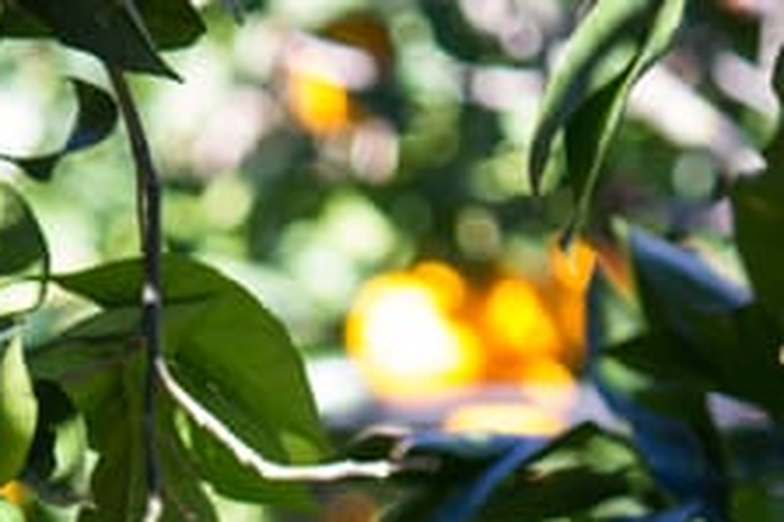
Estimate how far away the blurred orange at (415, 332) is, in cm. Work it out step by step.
Endpoints: (343, 335), (479, 336)
Actual size ~ 7.4 cm
Size in pixels = sqrt((479 - 343)**2 + (336 - 335)**2) = 136 px
Focal length ~ 6620 px
Distance from the camera = focal length * actual size / size in pixels = 6620 * 7.4 / 136 = 360.2 cm
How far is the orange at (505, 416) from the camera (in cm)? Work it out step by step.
Endpoints: (444, 418), (566, 418)
Actual size ~ 4.9 cm
Size in pixels = 566 - 444 = 122 px
Distance from the camera = focal length * actual size / size in pixels = 6620 * 4.9 / 122 = 265.9 cm
